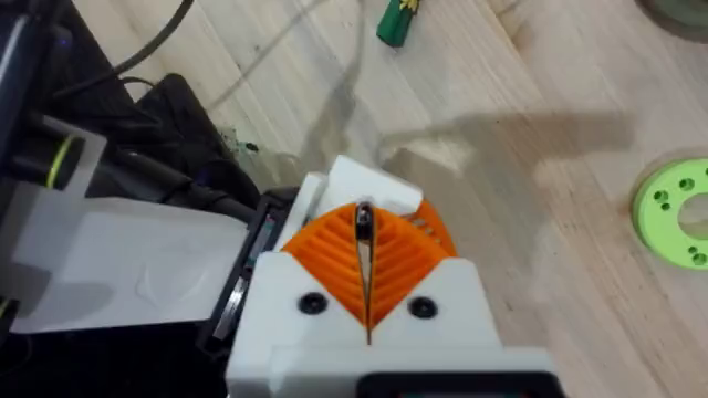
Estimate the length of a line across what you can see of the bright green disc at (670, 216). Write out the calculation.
Real span ~ 7.9 cm
Opposite edges: (670, 164), (670, 262)
Span in the image = 262 - 164 = 98 px
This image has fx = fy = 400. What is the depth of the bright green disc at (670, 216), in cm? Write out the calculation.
Distance = focal length * real span / span in the image = 400 * 7.9 / 98 = 32.2 cm
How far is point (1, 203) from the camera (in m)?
0.135
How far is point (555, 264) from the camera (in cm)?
36.5
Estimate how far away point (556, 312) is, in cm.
37.2
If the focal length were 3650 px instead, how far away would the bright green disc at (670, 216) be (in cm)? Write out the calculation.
Distance = focal length * real span / span in the image = 3650 * 7.9 / 98 = 294.2 cm
